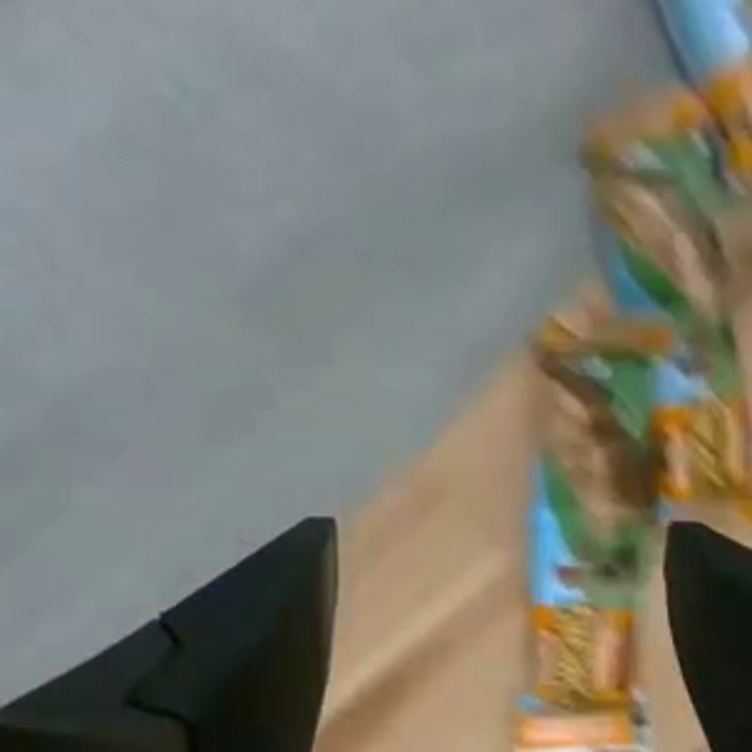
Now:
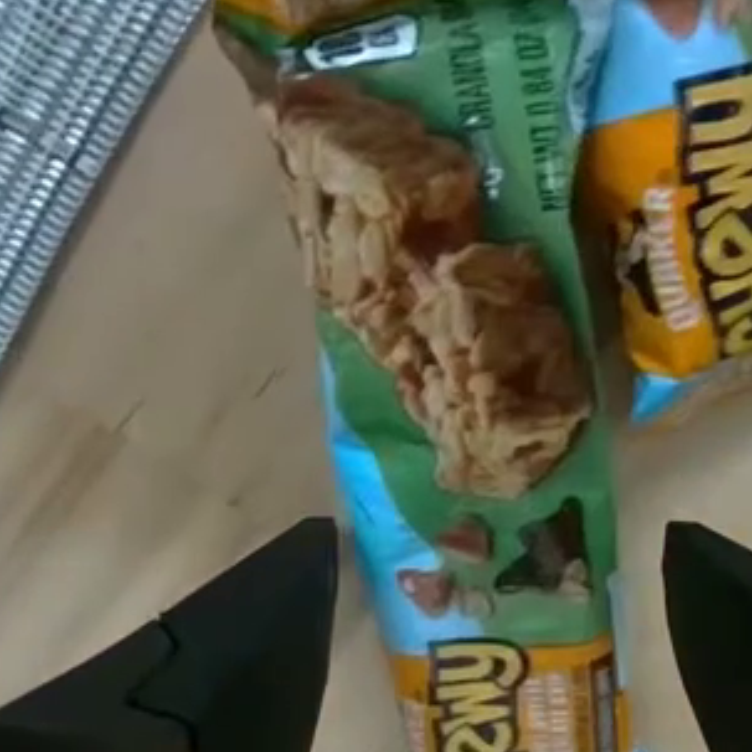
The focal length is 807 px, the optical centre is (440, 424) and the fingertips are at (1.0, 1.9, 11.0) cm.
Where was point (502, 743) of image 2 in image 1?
[583, 661]
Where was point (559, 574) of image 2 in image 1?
[619, 574]
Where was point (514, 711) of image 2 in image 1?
[591, 644]
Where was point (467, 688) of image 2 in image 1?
[572, 627]
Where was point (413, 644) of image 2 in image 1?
[547, 599]
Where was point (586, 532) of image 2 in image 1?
[634, 558]
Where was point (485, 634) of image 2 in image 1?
[584, 599]
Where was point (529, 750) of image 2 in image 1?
[594, 669]
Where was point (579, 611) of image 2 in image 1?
[624, 594]
